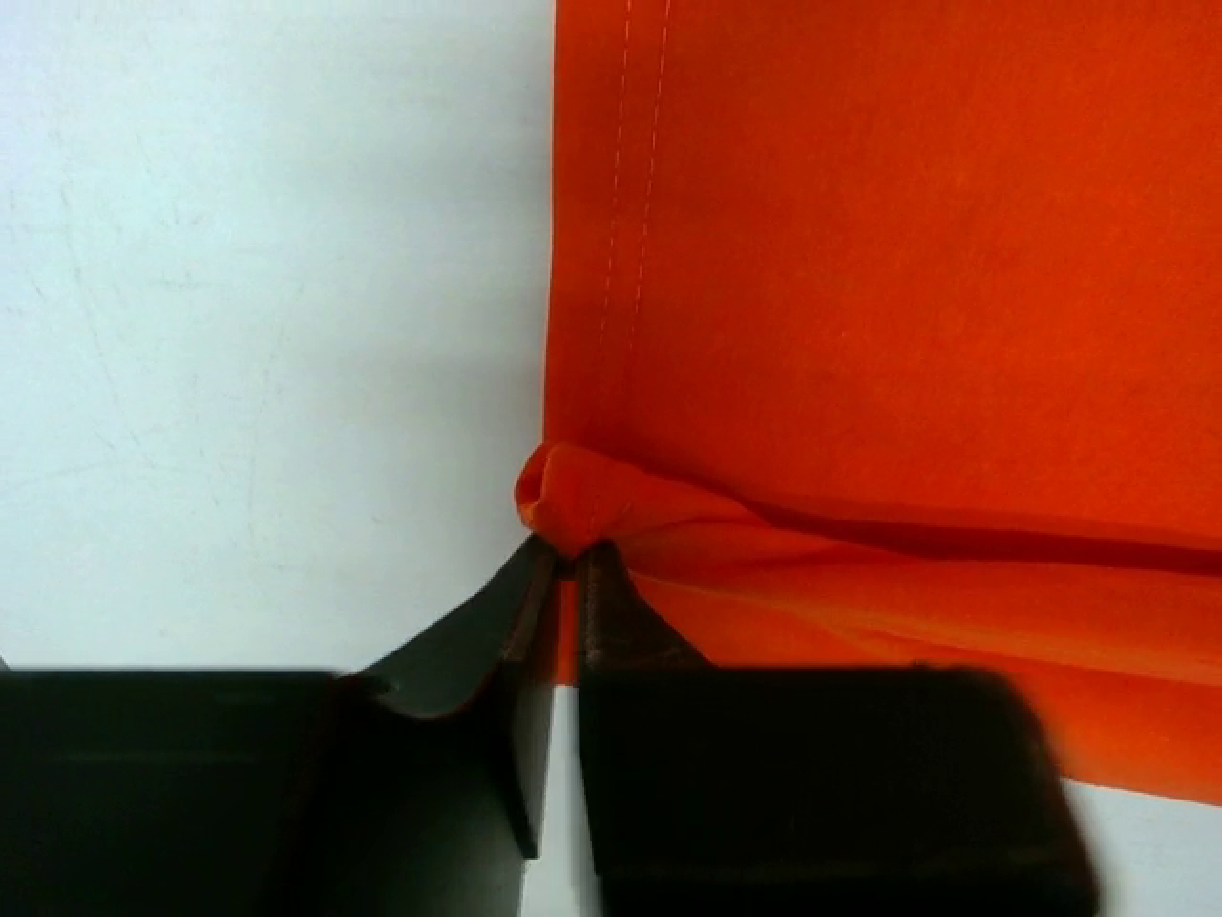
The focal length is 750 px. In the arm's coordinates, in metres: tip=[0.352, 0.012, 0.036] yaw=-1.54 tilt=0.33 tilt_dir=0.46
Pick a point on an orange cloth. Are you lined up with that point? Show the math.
Orange cloth: pixel (884, 339)
Going straight down, the gripper lands at: (569, 550)
Gap right in the picture: about 0.057 m
Gap up in the picture: about 0.039 m
Picture right, in the arm's axes = (cos(yaw), sin(yaw)) = (cos(-1.54), sin(-1.54)) = (0.031, -1.000)
Picture up, in the arm's axes = (-sin(yaw), cos(yaw)) = (1.000, 0.031)
Move = gap right * picture right + gap up * picture up = 0.057 * (0.031, -1.000) + 0.039 * (1.000, 0.031) = (0.041, -0.056) m
Target = tip + move = (0.352, 0.012) + (0.041, -0.056) = (0.393, -0.044) m
Distance to move = sqrt(0.041^2 + (-0.056)^2) = 0.069 m
Lined up (within 0.02 m)? 0.069 >= 0.02, so no
